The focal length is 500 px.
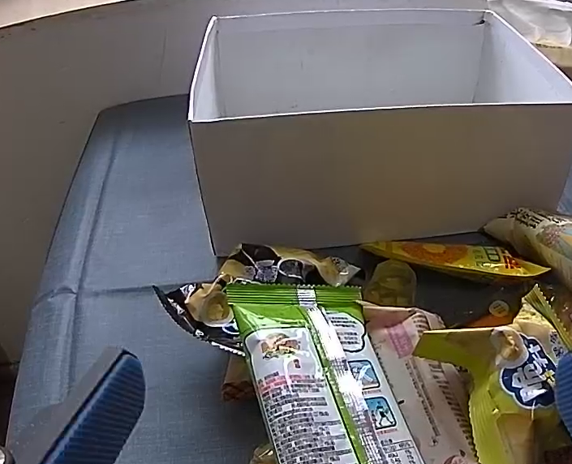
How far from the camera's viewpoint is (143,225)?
0.419 meters

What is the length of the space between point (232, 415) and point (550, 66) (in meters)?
0.360

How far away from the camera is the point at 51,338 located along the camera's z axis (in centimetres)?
33.5

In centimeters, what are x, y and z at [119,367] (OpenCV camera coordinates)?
(-3.8, 3.0, 10.4)

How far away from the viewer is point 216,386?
0.304 meters

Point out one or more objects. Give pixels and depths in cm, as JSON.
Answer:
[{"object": "long green packet", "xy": [331, 417], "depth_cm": 21.2}, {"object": "empty white box", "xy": [388, 165], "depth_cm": 33.9}, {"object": "blue-grey table", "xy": [136, 457], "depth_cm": 26.9}]

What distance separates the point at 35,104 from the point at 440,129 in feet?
1.659

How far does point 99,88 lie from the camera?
0.570 m

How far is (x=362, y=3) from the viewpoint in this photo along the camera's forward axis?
1.743ft

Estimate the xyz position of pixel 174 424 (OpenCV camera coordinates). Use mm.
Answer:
(-70, 118, 286)

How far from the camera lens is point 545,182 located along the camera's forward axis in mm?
362

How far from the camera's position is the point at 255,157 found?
0.326 metres

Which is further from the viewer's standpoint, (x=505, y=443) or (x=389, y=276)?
(x=389, y=276)

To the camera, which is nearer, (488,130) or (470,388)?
(470,388)

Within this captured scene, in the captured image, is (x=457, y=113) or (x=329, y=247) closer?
(x=457, y=113)

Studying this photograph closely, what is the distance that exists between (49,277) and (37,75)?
304 mm

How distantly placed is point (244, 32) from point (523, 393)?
0.407 m

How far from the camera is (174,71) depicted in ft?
1.868
